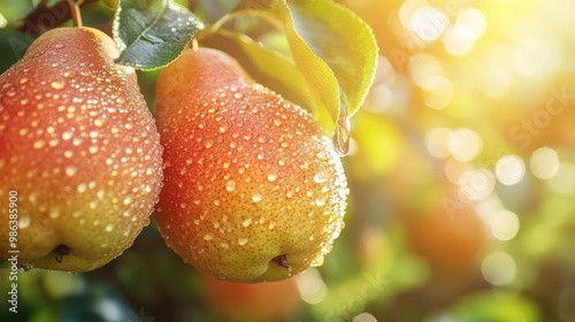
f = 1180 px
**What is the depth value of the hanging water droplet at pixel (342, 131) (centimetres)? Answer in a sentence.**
Judging by eye, the hanging water droplet at pixel (342, 131) is 42.9 centimetres from the camera.

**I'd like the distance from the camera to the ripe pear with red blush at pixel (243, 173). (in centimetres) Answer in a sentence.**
The depth at the ripe pear with red blush at pixel (243, 173) is 40.3 centimetres.

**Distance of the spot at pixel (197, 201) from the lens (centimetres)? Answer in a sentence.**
The image puts the spot at pixel (197, 201) at a depth of 40.5 centimetres.

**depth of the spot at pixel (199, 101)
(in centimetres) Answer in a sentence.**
In this image, the depth of the spot at pixel (199, 101) is roughly 43.5 centimetres.

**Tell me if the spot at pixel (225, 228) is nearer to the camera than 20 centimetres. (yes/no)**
No.

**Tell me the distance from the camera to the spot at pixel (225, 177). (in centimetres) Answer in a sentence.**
In this image, the depth of the spot at pixel (225, 177) is roughly 40.3 centimetres.

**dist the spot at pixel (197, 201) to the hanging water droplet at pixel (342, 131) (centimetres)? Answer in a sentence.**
The estimated distance from the hanging water droplet at pixel (342, 131) to the spot at pixel (197, 201) is 6.1 centimetres.

